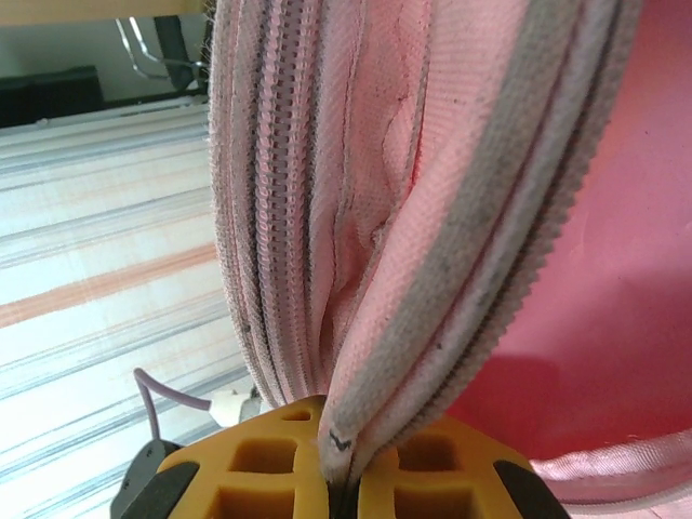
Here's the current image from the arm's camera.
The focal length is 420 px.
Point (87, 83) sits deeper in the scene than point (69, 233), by 68.6in.
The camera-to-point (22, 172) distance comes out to 24.9in.
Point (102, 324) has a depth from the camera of 26.4in.
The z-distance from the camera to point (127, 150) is 28.1in.
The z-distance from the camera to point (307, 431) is 2.8in.
